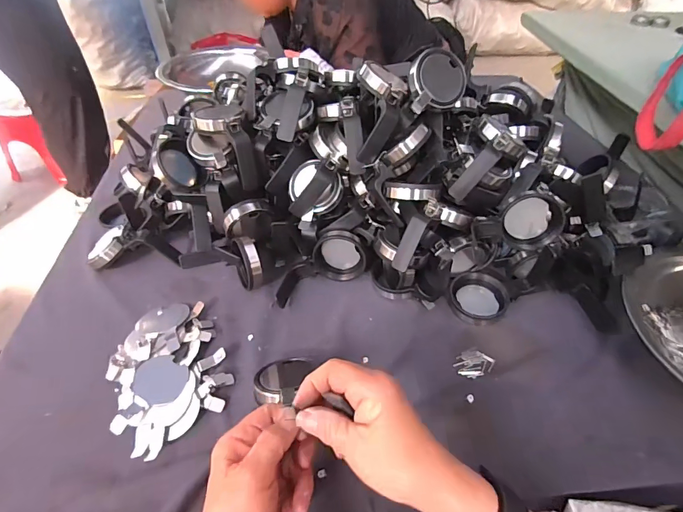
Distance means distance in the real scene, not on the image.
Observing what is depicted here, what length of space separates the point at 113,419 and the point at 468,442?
14.17 inches

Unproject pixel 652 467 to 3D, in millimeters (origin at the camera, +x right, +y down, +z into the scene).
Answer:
(302, 206, 372)

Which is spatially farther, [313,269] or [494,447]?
[313,269]

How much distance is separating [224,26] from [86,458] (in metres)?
2.243

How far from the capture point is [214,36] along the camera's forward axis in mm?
1972

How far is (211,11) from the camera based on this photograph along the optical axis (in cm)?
205.0

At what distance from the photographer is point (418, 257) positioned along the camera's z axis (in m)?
0.476

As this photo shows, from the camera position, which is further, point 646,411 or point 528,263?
point 528,263

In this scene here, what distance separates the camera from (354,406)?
26.6 centimetres

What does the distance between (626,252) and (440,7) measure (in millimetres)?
2160

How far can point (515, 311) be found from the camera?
481mm

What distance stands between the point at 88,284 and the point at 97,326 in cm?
8.8

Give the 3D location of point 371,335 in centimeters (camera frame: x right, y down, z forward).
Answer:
(3.7, 9.8, 47.2)

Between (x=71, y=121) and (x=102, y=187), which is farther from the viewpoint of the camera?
(x=71, y=121)

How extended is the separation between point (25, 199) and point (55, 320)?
126.6 centimetres

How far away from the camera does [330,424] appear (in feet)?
0.880

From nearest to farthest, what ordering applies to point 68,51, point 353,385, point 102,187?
point 353,385
point 102,187
point 68,51

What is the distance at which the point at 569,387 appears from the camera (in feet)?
1.375

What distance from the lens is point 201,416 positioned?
39.9 cm

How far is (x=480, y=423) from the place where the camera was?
1.285ft

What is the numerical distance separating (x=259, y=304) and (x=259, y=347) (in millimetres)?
67

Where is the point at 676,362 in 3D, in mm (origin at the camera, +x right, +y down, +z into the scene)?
(377, 119, 430)

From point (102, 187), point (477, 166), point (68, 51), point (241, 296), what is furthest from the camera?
point (68, 51)
